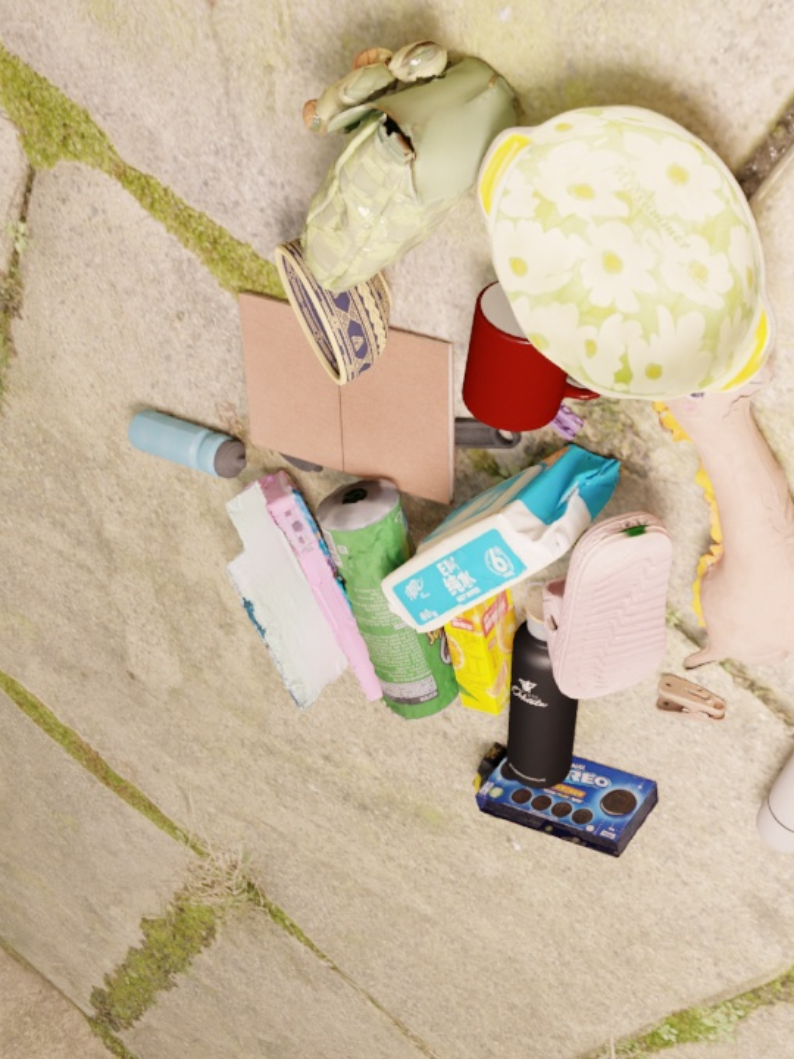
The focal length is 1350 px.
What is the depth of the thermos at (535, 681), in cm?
117.0
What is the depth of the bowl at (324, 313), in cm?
101.9
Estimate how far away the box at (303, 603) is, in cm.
125.9
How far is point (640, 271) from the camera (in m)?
0.820
